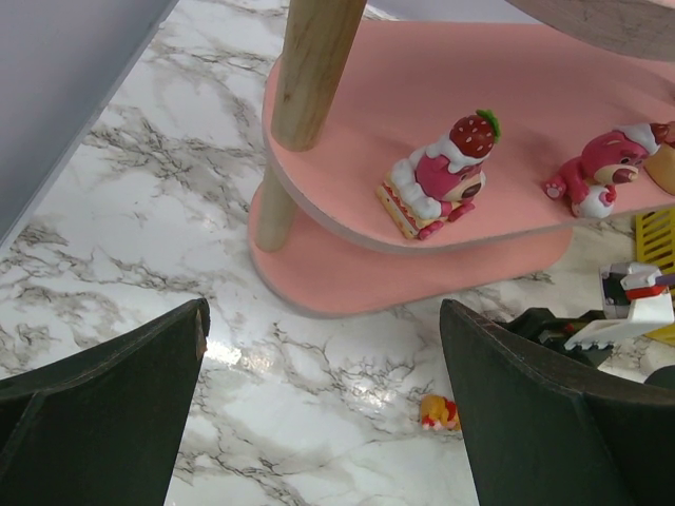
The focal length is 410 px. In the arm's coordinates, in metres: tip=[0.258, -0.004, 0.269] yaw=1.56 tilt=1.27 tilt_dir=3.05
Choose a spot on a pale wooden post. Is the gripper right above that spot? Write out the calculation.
Pale wooden post: at (322, 26)
Where the gripper would land: (263, 381)
Gap right in the picture: about -0.007 m (as if seen from straight overhead; perspective puts the point's pixel right of the landing spot)
Gap up in the picture: about 0.112 m
Picture right, in the arm's axes = (cos(yaw), sin(yaw)) = (cos(1.56), sin(1.56)) = (0.011, 1.000)
Picture up, in the arm's axes = (-sin(yaw), cos(yaw)) = (-1.000, 0.011)
Move = gap right * picture right + gap up * picture up = -0.007 * (0.011, 1.000) + 0.112 * (-1.000, 0.011) = (-0.112, -0.006) m
Target = tip + move = (0.258, -0.004) + (-0.112, -0.006) = (0.146, -0.010) m
Length of the move = sqrt((-0.112)^2 + (-0.006)^2) = 0.112 m
Lined up (within 0.02 m)? 0.112 >= 0.02, so no
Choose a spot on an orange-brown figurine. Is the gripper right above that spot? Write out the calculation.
Orange-brown figurine: at (437, 410)
Where the gripper would land: (263, 381)
Gap right in the picture: about 0.160 m
Gap up in the picture: about -0.025 m
Picture right, in the arm's axes = (cos(yaw), sin(yaw)) = (cos(1.56), sin(1.56)) = (0.011, 1.000)
Picture up, in the arm's axes = (-sin(yaw), cos(yaw)) = (-1.000, 0.011)
Move = gap right * picture right + gap up * picture up = 0.160 * (0.011, 1.000) + (-0.025) * (-1.000, 0.011) = (0.027, 0.160) m
Target = tip + move = (0.258, -0.004) + (0.027, 0.160) = (0.285, 0.156) m
Length of the move = sqrt(0.027^2 + 0.160^2) = 0.162 m
Lined up (within 0.02 m)? 0.162 >= 0.02, so no
